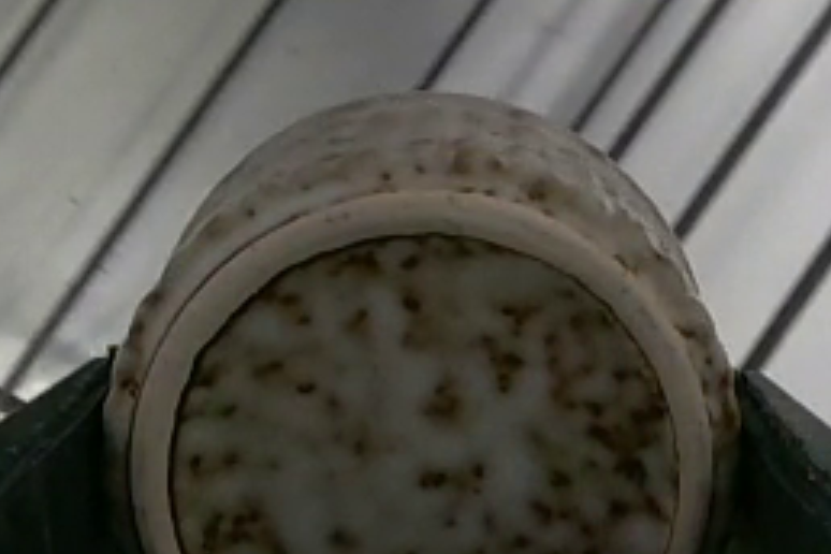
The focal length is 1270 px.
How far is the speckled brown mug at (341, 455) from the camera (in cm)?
12.3
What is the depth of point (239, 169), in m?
0.14
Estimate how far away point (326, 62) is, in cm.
24.7
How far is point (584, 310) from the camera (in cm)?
12.2
